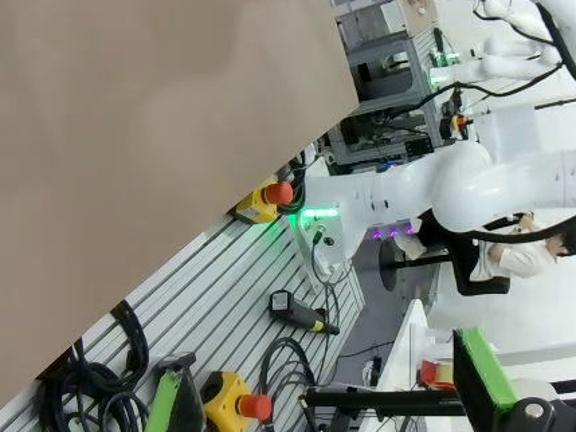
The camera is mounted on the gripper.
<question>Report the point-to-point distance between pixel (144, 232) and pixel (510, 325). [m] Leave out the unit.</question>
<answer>3.341</answer>
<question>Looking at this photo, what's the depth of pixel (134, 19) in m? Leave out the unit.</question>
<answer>0.488</answer>
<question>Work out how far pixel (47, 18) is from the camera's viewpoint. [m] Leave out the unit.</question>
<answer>0.392</answer>
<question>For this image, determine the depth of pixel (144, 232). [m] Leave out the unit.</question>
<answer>0.486</answer>
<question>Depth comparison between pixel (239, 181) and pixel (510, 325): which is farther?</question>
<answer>pixel (510, 325)</answer>
